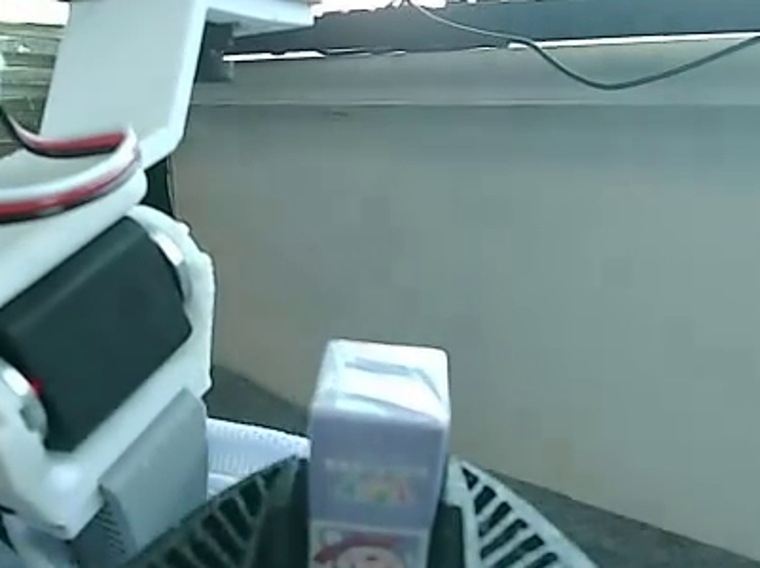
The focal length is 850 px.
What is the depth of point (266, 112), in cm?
62.7
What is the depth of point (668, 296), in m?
0.454
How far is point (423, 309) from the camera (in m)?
0.571
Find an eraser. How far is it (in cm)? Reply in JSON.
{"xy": [380, 413], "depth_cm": 11.0}
